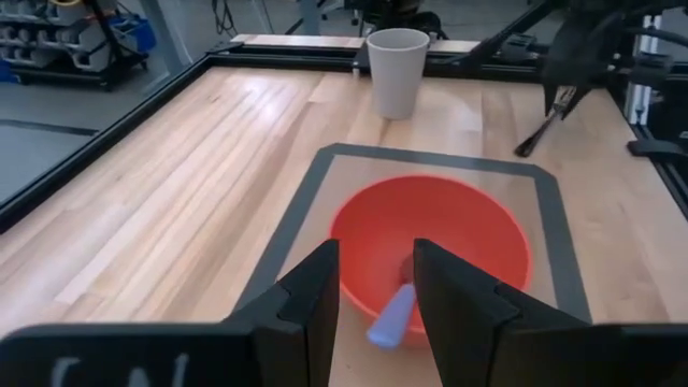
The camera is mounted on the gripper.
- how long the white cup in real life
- approximately 12.6 centimeters
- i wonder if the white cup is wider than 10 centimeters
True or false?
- false
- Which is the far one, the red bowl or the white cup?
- the white cup
